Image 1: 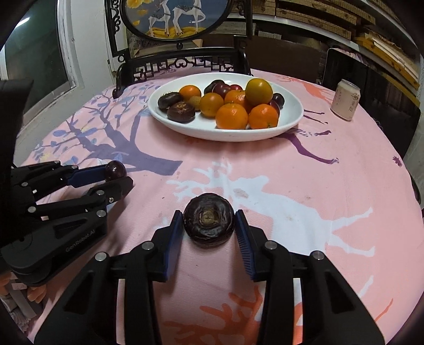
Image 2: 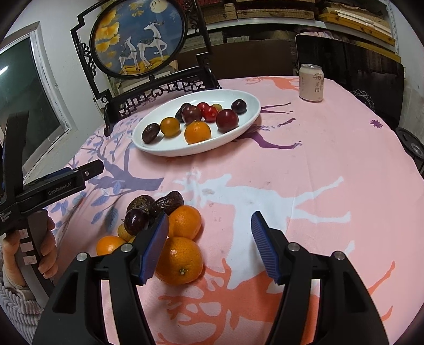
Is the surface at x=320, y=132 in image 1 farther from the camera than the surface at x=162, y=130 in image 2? nope
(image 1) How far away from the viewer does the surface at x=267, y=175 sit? about 16.9 cm
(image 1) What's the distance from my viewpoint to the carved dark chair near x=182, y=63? about 39.0 cm
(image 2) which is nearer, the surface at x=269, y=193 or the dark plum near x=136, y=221 the dark plum near x=136, y=221
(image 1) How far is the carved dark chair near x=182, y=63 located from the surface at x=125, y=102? about 20.1 cm
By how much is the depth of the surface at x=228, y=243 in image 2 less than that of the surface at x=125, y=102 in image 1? 17.8 cm
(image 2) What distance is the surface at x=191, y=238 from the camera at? about 14.5 cm
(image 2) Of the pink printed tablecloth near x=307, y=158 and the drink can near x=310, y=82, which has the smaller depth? the pink printed tablecloth
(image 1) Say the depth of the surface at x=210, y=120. about 23.1 cm
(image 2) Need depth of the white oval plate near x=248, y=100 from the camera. about 31.9 cm
